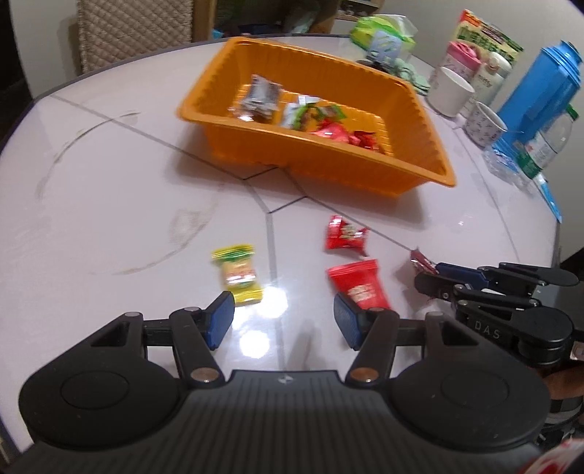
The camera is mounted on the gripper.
larger camera distance the small red twisted candy located at (345,237) or the orange tray located at (420,124):
the orange tray
which farther the flat red packet located at (360,288) vs the surface at (326,43):
the surface at (326,43)
est. distance the small red twisted candy located at (345,237) to the yellow candy located at (239,275):
98 mm
viewer distance to the yellow candy located at (239,275):
201 mm
depth diff the surface at (168,282) - the surface at (214,414):
152 mm
camera range to the surface at (139,150):
256 mm
